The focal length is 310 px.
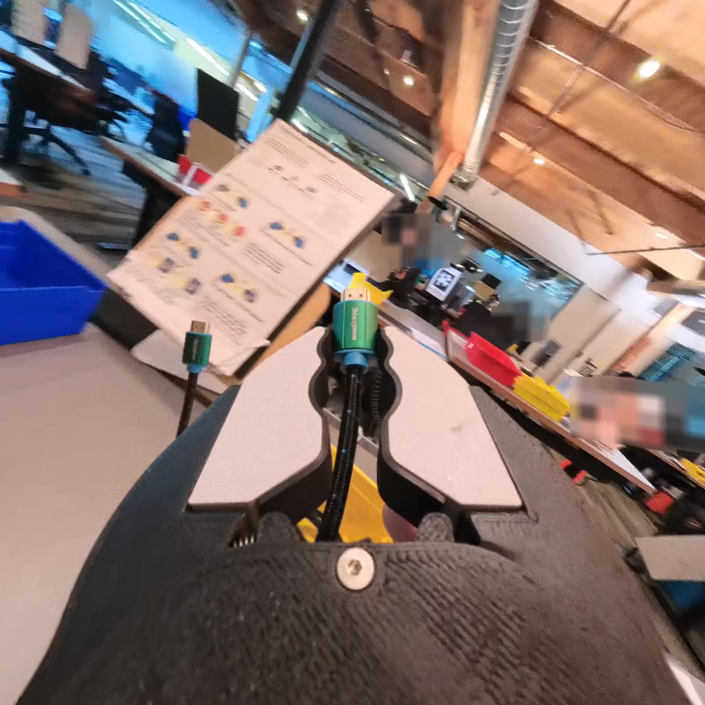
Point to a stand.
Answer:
[249, 236]

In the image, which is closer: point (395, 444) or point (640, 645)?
point (640, 645)

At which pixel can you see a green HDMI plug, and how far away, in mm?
(352, 327), 131 mm

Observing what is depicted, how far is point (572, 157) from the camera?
429.3 cm

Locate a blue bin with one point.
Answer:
[23,284]

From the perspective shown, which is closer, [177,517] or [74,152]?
[177,517]

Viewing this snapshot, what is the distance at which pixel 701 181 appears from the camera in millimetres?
3129

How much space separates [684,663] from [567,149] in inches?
210.72

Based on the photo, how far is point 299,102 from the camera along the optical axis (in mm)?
784

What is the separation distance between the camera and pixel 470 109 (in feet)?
13.067

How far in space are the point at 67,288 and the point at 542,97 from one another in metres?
4.700

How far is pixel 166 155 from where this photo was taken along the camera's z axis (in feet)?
12.377

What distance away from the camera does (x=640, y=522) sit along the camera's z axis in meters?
3.431

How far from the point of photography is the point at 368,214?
0.562 meters

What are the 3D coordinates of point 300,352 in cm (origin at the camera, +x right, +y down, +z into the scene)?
(-1.8, 0.0, 10.9)

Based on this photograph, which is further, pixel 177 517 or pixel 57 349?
pixel 57 349

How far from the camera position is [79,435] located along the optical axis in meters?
0.405

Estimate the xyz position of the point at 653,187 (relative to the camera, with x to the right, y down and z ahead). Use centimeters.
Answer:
(402.5, -220.4, 414.5)

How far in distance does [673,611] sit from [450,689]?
11.660 ft

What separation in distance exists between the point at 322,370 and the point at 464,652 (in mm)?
73
